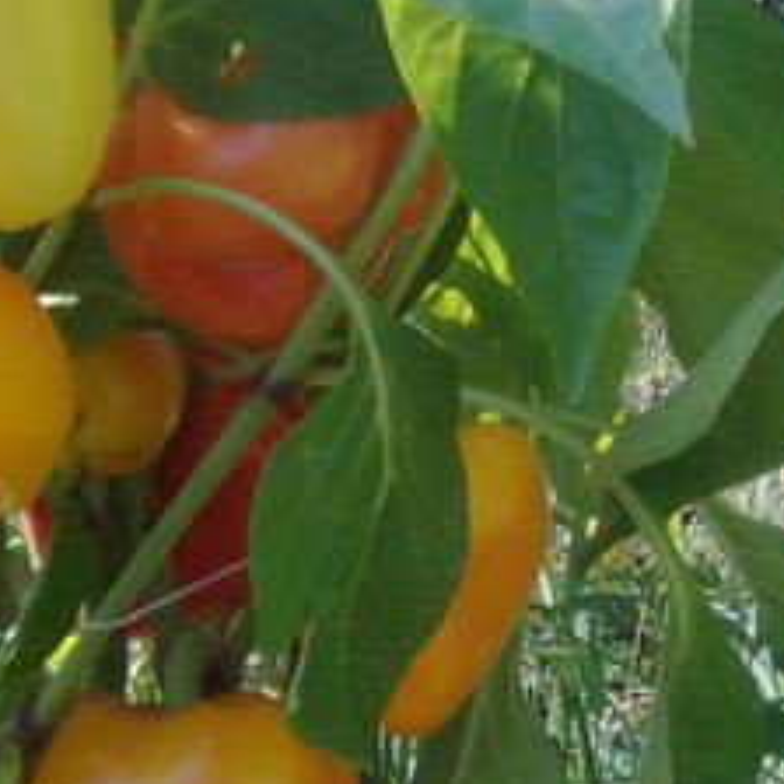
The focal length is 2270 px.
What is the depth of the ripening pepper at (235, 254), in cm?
52.3
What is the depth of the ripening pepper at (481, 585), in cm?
56.0
